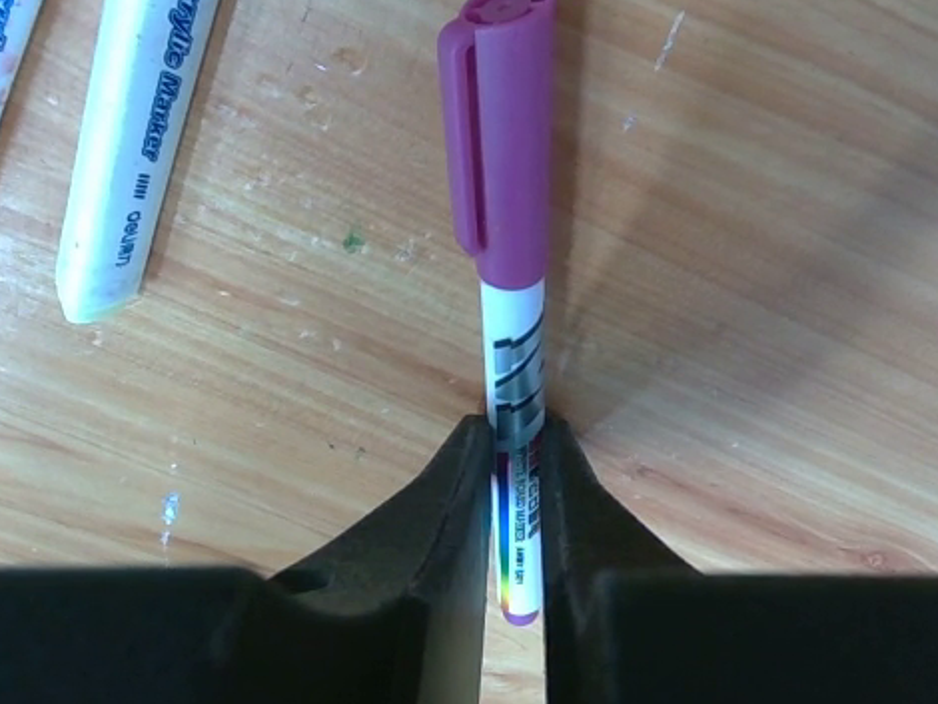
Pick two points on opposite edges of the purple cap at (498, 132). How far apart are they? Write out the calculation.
Real size ≈ 1.4 cm
Edge pixels: (445, 131), (549, 134)
Apparent size = √((549 − 445)² + (134 − 131)²) = 104 px
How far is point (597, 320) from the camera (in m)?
0.13
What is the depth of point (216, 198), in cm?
12.6
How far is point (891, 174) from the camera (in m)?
0.11
